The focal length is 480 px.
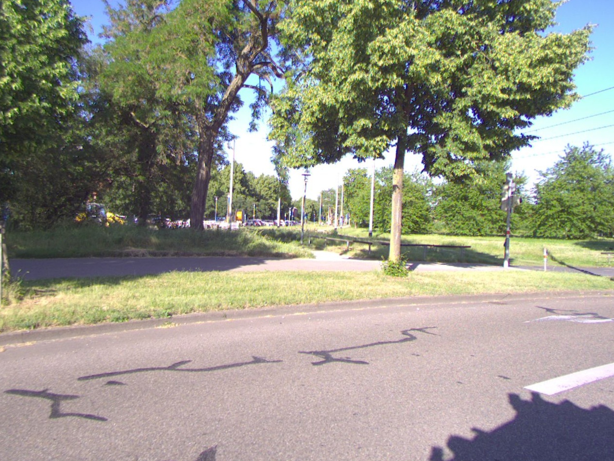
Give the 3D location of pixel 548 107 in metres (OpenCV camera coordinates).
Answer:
(5.86, -2.91, 12.78)

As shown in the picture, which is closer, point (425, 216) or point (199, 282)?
point (199, 282)

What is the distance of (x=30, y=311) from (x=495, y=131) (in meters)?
11.2

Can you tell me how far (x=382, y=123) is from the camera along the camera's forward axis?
38.9 feet

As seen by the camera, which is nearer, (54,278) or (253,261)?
(54,278)

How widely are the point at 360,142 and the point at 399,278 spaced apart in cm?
345

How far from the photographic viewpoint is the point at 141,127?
2451 centimetres

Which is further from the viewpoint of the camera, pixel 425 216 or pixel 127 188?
pixel 425 216

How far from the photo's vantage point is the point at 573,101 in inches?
533

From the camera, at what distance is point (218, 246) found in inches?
707

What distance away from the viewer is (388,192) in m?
62.1

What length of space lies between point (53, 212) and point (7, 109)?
18296 mm

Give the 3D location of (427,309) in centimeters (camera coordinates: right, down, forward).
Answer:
(220, 141, 940)

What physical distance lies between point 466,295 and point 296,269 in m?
4.83

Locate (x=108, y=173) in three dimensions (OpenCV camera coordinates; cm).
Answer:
(-1120, -311, 2612)

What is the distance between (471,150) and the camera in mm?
13202

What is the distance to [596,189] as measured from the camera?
173 feet

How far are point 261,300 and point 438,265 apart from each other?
39.4ft

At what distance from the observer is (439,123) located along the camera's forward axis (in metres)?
14.1

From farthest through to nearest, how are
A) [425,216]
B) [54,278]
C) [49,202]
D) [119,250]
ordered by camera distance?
[425,216] → [49,202] → [119,250] → [54,278]

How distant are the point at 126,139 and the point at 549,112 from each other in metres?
22.4

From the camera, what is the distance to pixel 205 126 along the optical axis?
20.4 m

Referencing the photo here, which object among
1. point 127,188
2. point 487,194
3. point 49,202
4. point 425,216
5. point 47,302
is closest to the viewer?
point 47,302
